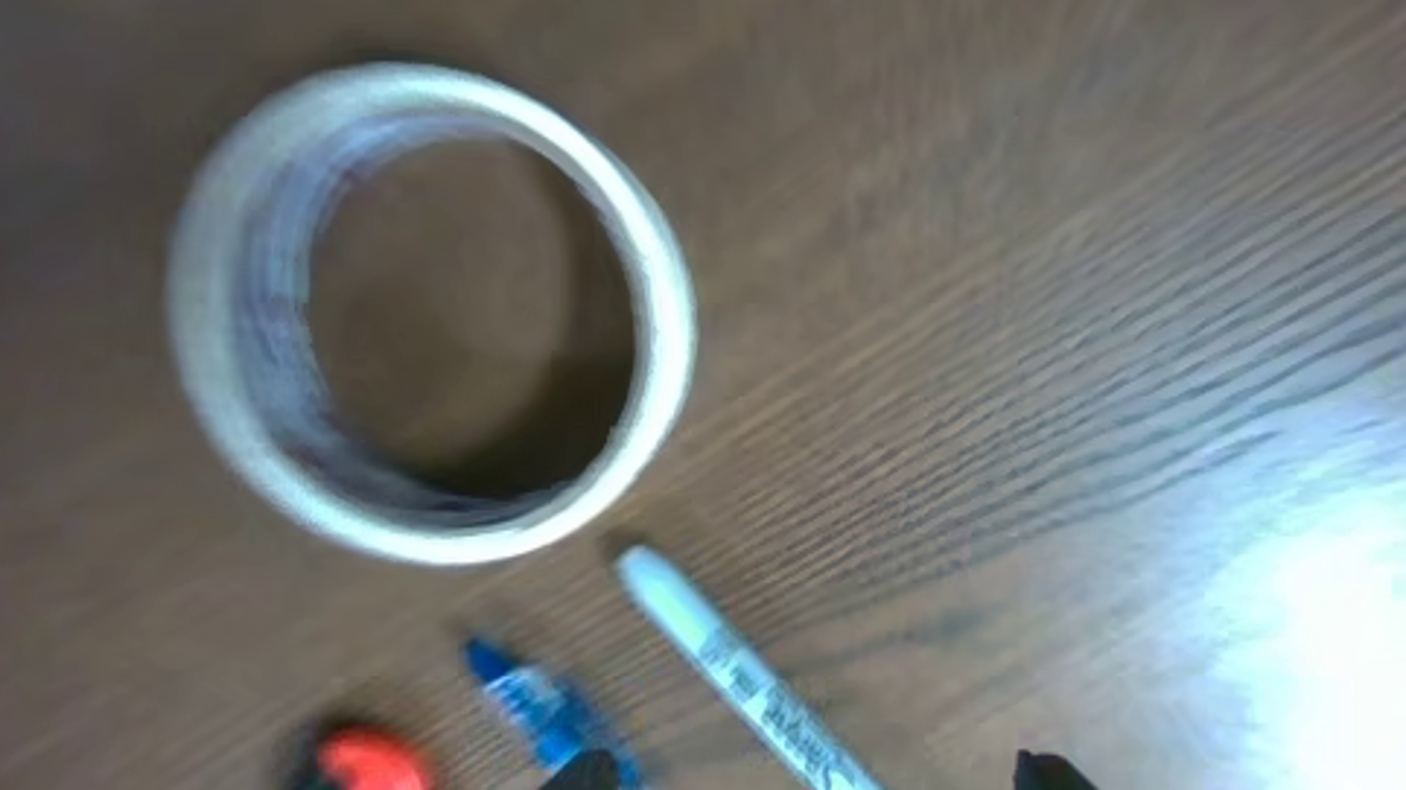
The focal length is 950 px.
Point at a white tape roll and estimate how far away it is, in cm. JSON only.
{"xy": [374, 109], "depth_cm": 16.9}
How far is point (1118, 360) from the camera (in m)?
0.204
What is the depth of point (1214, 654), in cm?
21.9
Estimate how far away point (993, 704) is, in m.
0.220
